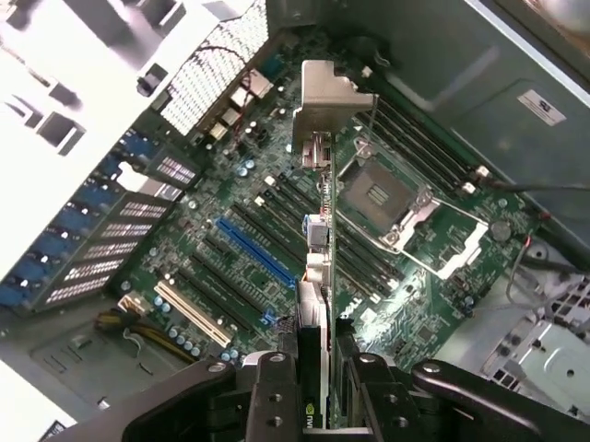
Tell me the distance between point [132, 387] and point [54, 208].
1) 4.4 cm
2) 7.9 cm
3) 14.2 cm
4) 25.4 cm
3
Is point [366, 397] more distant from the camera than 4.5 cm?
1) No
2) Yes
2
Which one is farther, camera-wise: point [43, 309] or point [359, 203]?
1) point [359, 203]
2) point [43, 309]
1
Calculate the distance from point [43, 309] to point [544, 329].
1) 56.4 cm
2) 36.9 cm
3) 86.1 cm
2
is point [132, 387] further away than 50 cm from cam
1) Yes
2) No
2
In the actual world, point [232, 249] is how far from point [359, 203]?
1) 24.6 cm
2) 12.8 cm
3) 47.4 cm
2
